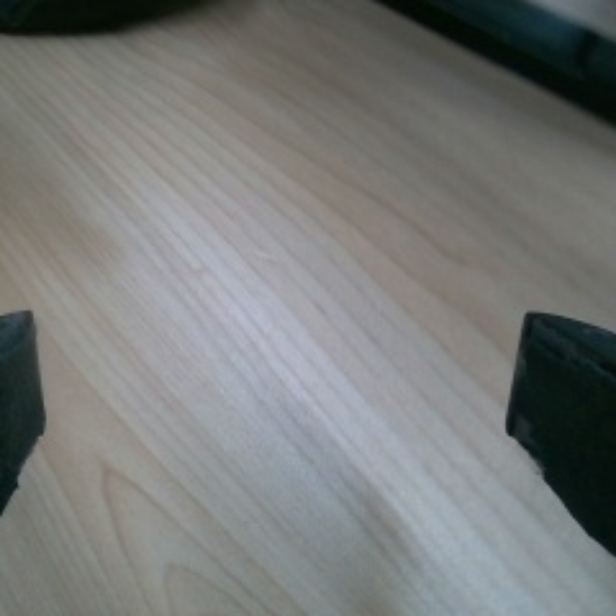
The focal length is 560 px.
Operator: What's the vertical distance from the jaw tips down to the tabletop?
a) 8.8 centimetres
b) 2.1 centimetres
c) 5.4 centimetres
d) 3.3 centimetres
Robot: c
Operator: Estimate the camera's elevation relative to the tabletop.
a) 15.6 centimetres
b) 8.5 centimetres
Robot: a
